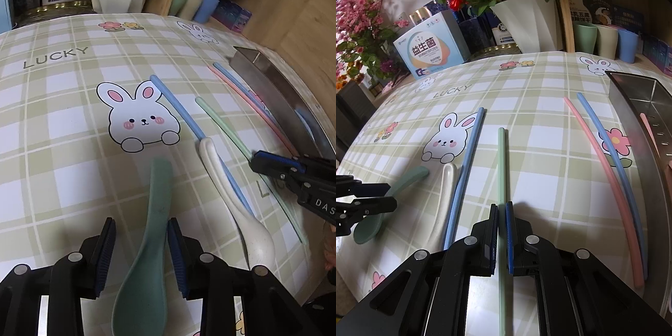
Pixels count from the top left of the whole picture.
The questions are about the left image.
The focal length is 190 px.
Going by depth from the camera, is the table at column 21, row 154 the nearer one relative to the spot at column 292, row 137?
yes
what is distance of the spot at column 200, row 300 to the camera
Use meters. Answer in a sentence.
Measured from the camera, the spot at column 200, row 300 is 0.119 m away.
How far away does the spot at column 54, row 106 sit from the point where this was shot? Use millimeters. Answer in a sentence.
Relative to the camera, the spot at column 54, row 106 sits at a depth of 150 mm.
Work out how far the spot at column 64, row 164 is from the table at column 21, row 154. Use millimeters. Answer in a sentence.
Taking depth into account, the spot at column 64, row 164 and the table at column 21, row 154 are 43 mm apart.
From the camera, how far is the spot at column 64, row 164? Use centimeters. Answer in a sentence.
From the viewpoint of this photo, the spot at column 64, row 164 is 13.1 cm away.
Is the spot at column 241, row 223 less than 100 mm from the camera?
no
